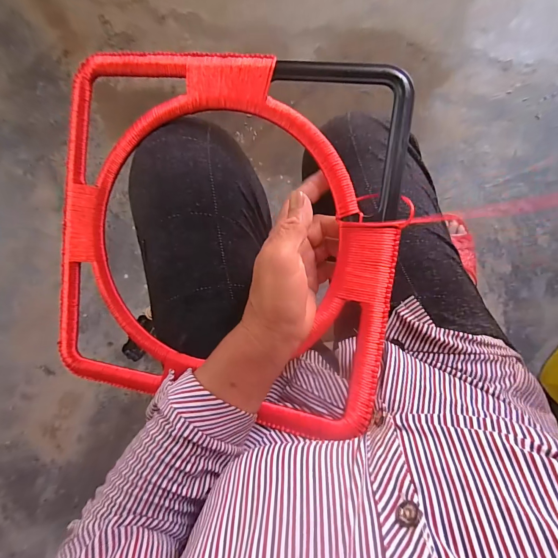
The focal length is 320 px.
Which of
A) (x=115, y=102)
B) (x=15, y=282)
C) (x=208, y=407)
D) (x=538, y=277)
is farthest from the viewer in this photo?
(x=15, y=282)

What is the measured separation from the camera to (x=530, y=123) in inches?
26.07

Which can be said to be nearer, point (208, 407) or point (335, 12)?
point (208, 407)

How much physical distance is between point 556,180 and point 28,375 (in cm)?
129.7

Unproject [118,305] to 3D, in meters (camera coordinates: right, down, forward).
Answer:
(-0.168, 0.028, 0.337)

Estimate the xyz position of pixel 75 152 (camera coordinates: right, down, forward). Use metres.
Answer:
(-0.209, -0.130, 0.330)

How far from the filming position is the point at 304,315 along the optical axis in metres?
0.269

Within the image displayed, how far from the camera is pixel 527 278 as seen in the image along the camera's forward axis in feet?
2.159

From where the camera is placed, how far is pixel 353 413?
28.2cm

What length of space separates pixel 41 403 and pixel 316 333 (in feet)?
2.873

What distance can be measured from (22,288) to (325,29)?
1.080 meters

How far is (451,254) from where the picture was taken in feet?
1.114

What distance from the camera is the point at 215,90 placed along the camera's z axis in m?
0.295

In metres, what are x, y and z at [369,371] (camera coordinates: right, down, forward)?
(0.078, 0.080, 0.279)

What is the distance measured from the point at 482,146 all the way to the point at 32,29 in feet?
3.933

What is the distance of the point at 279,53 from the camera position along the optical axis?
76.2 centimetres

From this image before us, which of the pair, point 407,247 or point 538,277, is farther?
point 538,277

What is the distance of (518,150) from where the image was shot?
0.662m

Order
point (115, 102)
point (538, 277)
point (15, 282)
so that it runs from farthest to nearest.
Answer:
point (15, 282)
point (115, 102)
point (538, 277)

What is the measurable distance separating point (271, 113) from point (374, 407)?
10.79 inches

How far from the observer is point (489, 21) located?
674 mm

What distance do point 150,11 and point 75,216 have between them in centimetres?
77.7
